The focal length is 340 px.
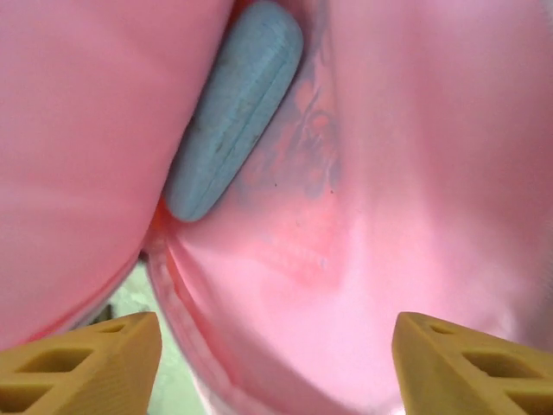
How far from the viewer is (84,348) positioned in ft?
0.235

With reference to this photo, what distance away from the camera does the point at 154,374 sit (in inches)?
3.66

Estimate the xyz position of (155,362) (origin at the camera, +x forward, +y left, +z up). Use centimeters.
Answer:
(9.4, 3.4, -4.4)

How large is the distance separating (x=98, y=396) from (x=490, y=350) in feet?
0.266

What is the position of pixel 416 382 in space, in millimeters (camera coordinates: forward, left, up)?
(81, -34, -43)

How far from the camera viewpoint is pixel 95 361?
0.066 m

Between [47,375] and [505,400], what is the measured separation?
0.262 feet

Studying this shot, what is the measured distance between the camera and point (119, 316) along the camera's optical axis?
48.9cm

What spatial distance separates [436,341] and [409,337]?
0.038 ft

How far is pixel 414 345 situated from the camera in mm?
82

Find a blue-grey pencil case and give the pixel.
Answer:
(233, 111)

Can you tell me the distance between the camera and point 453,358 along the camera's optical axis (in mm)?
68

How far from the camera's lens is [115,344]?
73 mm

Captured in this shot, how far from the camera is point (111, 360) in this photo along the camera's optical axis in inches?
2.71

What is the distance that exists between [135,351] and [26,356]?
21mm
